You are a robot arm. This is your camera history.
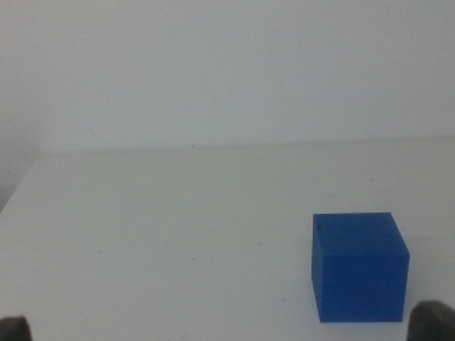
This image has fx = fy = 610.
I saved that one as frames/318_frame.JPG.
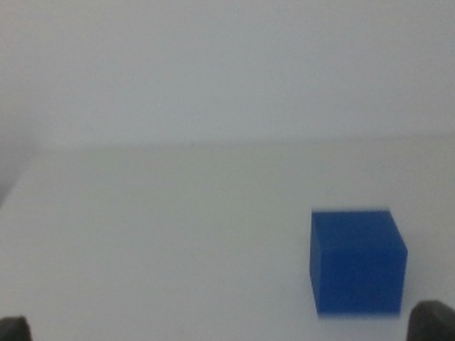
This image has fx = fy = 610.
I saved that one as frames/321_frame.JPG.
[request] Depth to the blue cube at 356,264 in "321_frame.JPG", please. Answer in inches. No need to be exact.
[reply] approximately 15 inches
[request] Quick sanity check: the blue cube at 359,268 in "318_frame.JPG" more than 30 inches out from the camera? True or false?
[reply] false
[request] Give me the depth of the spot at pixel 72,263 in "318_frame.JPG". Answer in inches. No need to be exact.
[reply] approximately 18 inches
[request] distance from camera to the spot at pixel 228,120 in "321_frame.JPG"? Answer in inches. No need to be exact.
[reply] approximately 25 inches
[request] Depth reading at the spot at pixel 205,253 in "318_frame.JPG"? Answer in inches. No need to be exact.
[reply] approximately 18 inches
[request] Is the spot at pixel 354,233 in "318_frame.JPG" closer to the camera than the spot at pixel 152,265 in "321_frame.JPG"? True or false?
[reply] true
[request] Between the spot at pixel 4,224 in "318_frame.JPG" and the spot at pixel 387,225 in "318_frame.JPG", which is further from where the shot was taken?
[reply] the spot at pixel 4,224 in "318_frame.JPG"
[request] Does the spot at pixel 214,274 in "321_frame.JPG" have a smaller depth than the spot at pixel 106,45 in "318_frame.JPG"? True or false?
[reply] true
